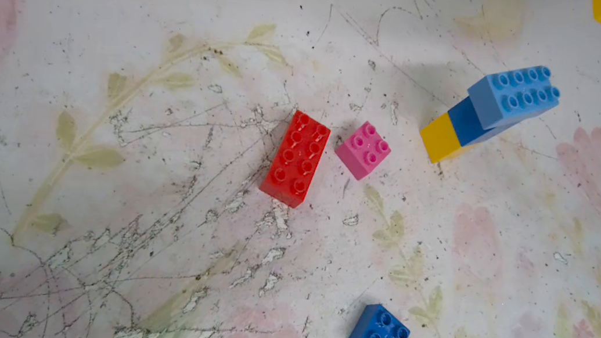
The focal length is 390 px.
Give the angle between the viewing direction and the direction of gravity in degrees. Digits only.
29
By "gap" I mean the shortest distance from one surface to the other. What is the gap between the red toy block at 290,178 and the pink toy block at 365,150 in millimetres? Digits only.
16
